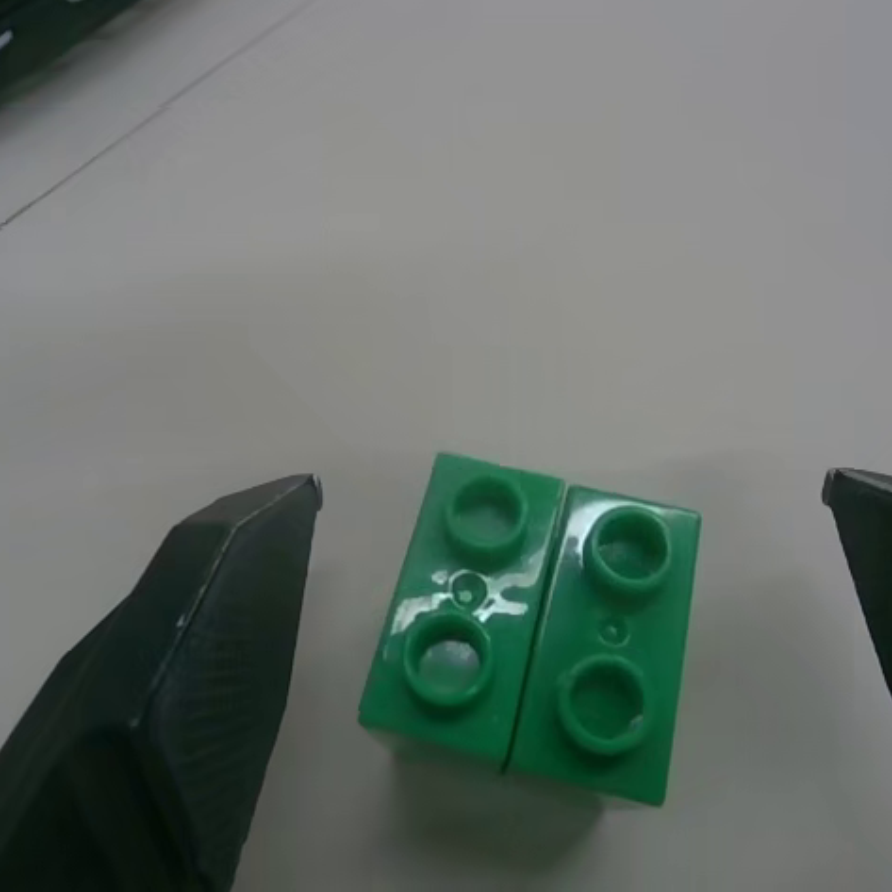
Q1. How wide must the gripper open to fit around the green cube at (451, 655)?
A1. 1.7 cm

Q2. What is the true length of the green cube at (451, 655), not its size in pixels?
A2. 3.4 cm

